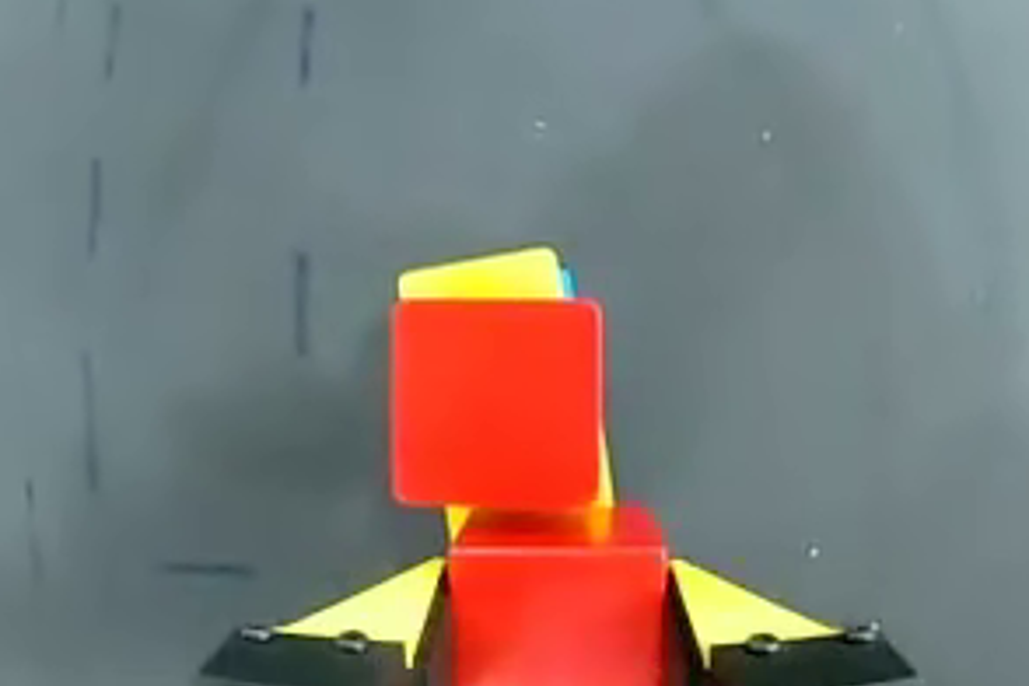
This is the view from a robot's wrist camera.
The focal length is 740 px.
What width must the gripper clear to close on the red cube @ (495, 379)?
30 mm
